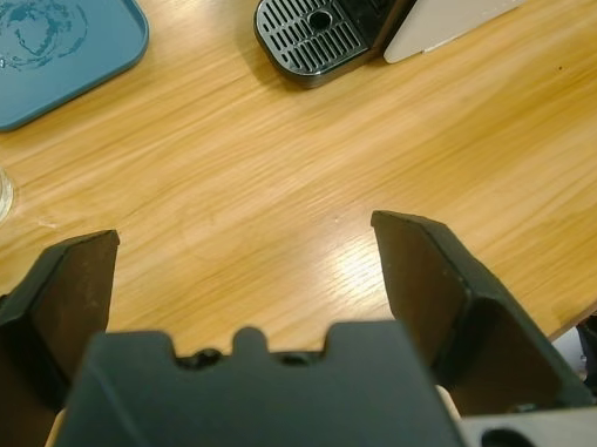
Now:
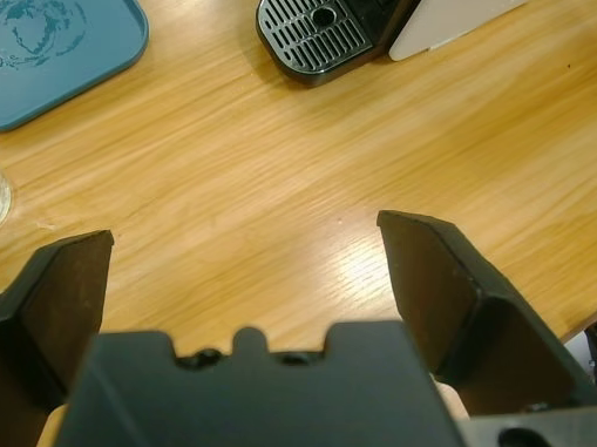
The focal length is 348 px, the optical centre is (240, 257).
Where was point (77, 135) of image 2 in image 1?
[79, 135]
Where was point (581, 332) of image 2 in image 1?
[572, 328]
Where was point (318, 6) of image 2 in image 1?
[315, 9]
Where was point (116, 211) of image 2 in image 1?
[117, 210]
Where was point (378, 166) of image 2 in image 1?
[373, 165]
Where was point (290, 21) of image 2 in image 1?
[287, 24]
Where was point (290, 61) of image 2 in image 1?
[287, 63]
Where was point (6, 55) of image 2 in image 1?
[9, 57]
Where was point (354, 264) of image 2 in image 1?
[351, 261]
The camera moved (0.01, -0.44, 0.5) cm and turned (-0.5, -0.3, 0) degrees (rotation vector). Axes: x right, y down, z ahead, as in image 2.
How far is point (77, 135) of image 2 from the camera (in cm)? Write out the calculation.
In image 1: (79, 135)
Lens distortion: small
With the camera's turn undone = (79, 135) rotated by (0.5, 0.3, 0) degrees = (81, 132)
Disparity in x = 81 - 77 = 4 px, too small to triangulate
Estimated depth ~ 28.5 cm
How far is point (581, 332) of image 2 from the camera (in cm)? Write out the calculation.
In image 1: (572, 328)
Lens distortion: too large to triangulate
Estimated depth ~ 27.6 cm
